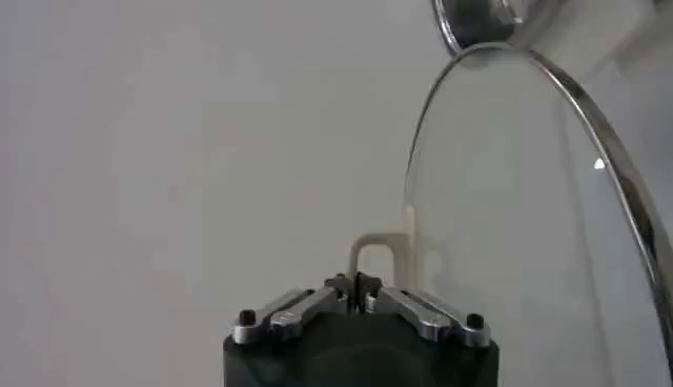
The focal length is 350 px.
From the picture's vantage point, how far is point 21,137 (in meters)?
0.548

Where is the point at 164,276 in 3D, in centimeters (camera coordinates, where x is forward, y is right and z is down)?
(52.1, -25.6, 12.4)

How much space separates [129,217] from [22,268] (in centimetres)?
18.6

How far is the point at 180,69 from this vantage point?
0.541 meters

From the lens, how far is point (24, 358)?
0.523 meters

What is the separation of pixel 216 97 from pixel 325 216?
0.250 meters

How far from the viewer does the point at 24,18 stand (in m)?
0.559

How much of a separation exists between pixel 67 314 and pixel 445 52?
69.7cm

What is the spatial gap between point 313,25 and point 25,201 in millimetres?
528

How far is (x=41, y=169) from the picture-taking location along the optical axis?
543 millimetres

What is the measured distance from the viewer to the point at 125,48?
0.549 m

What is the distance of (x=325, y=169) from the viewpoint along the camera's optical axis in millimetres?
519

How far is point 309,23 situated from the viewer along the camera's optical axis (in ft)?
1.753

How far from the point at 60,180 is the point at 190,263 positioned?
0.250 metres

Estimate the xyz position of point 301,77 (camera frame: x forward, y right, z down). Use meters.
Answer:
(0.530, -0.050, -0.178)

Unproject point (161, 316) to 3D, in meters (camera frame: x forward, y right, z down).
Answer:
(0.516, -0.259, 0.183)

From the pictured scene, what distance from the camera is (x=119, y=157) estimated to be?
53.9 cm

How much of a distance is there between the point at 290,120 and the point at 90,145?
32.0cm
